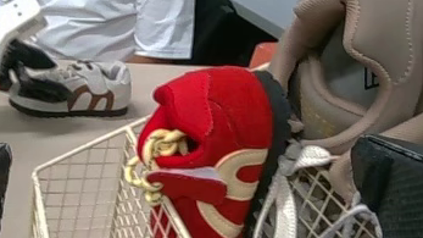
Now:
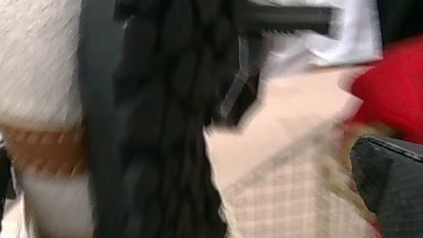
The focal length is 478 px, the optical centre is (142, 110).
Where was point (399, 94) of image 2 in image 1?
[191, 107]
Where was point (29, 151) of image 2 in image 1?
moved
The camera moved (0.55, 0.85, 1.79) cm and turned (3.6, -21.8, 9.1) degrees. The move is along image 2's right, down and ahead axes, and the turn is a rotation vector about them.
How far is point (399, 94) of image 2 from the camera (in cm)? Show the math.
Same point in image 1: (191, 107)
Lens distortion: small
Without the rotation = (191, 107) rotated by (-3.6, 21.8, -9.1) degrees = (393, 114)
Disparity in y = 114 - 94 = 20 px
Pixels from centre = 114 - 110 = 4 px
Depth = (focal length * move down - pixels from centre * move ahead) / disparity = (478 * 0.85 - 4 * 1.79) / 20 = (406.3 - 7.16) / 20 = 399.14 / 20 = 20.0 cm
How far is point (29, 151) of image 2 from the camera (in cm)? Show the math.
Same point in image 1: it moved, so can't triangulate
Depth ≈ 8.0 cm
